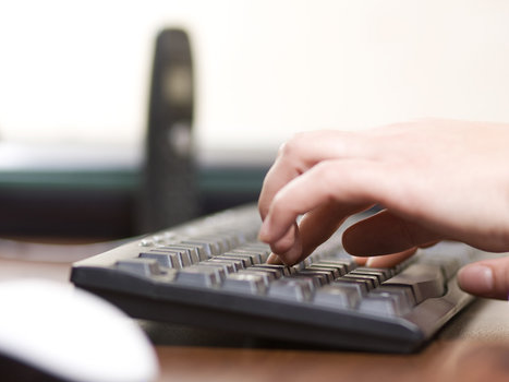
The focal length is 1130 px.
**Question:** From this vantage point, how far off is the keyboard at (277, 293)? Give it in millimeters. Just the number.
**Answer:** 487

